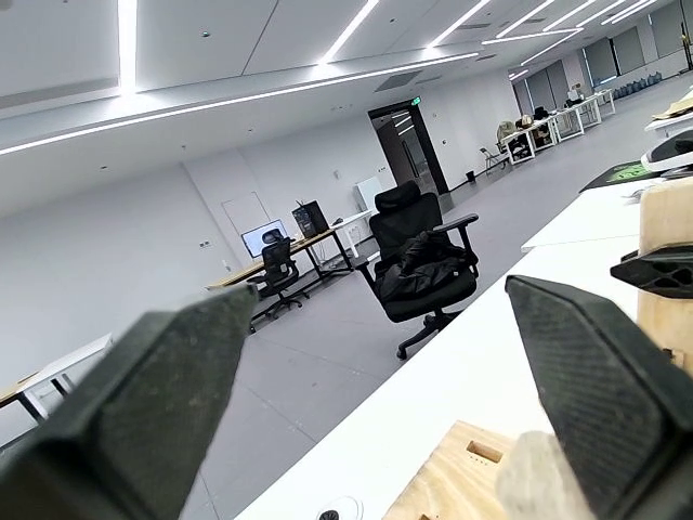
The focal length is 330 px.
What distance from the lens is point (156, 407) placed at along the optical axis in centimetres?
5.9

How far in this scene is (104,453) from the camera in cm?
5.0

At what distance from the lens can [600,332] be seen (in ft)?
0.193

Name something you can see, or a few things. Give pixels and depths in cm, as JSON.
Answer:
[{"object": "board", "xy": [454, 488], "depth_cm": 26.8}]

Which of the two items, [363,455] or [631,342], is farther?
[363,455]

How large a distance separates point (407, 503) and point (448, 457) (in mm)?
54

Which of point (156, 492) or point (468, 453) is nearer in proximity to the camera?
point (156, 492)

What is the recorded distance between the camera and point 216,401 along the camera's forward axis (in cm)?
7.5

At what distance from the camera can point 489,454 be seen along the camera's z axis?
287 millimetres

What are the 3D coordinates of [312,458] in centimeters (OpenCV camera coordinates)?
(-6.4, 23.9, 43.2)

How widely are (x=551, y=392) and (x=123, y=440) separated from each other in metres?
0.085

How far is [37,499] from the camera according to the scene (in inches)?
1.90

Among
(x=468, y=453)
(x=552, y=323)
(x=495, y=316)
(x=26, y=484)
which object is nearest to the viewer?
(x=26, y=484)

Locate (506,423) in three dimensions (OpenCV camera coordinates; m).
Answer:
(0.161, 0.161, 0.363)

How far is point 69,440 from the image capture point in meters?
0.048

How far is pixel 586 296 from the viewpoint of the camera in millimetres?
68

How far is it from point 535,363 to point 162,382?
8.4cm

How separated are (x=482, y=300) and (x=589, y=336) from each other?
611mm
